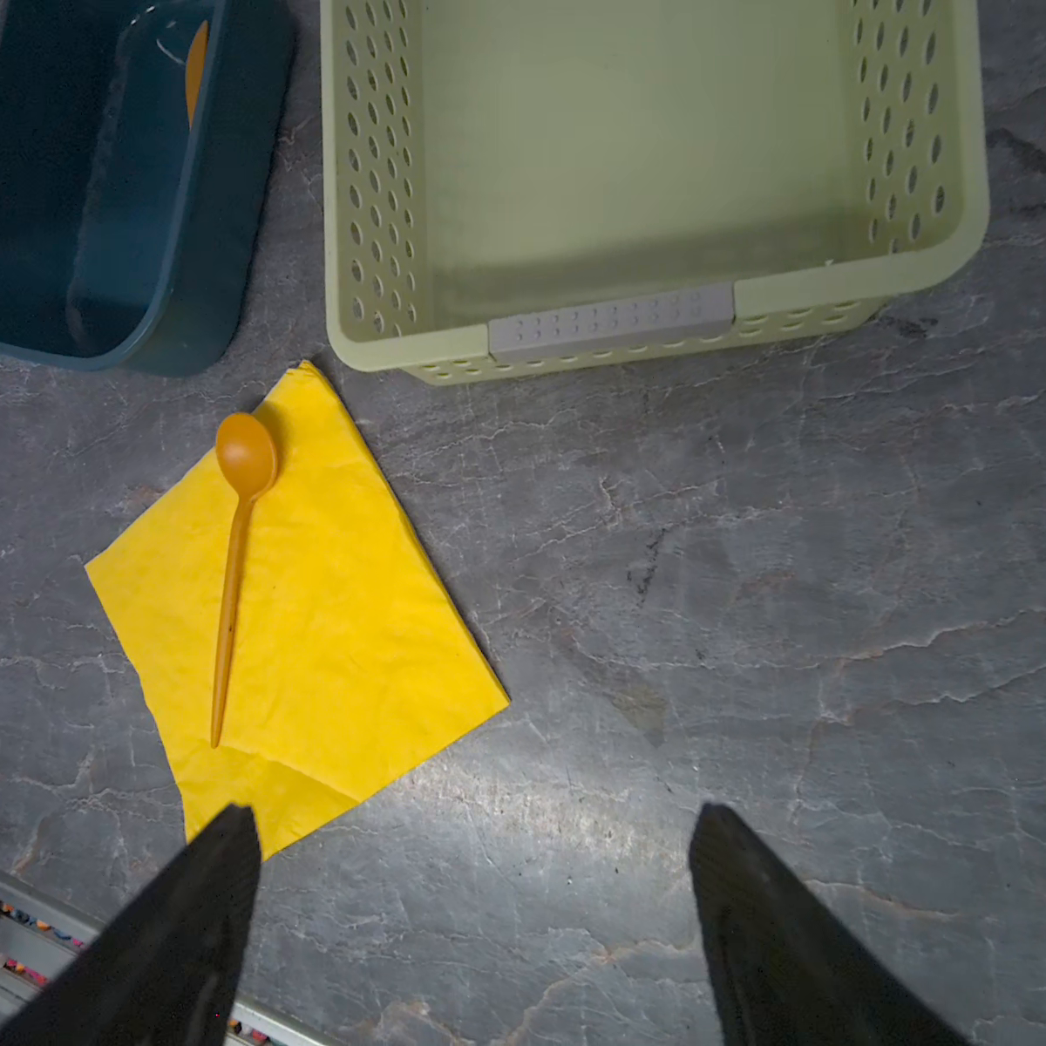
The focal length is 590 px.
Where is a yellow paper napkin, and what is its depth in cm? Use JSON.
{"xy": [362, 677], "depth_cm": 30.1}
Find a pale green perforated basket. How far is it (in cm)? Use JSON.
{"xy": [594, 161], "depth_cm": 27.7}
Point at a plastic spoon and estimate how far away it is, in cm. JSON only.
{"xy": [246, 448], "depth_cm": 31.9}
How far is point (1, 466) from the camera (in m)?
0.410
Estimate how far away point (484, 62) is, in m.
0.297
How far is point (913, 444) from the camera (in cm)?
23.3
